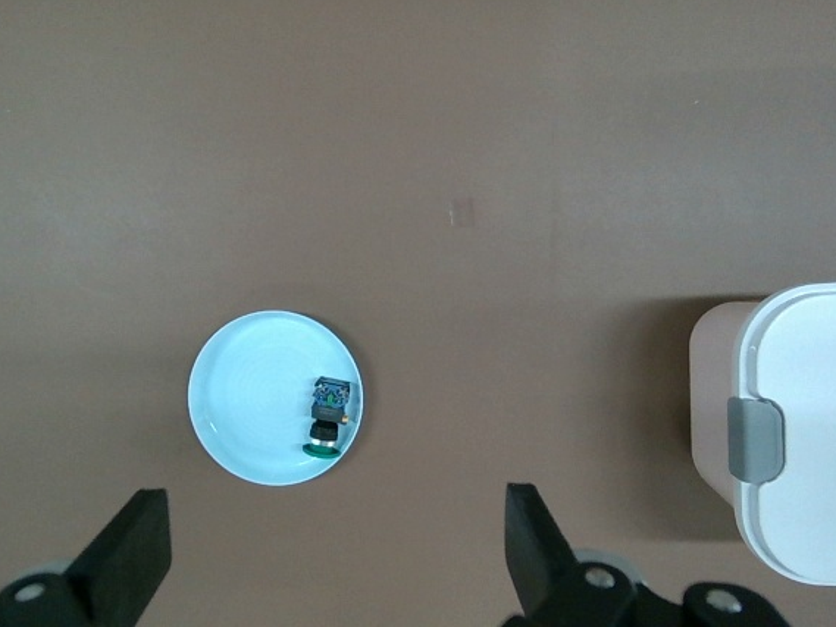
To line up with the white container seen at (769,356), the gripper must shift right.
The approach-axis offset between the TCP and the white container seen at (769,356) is 10.8 in.
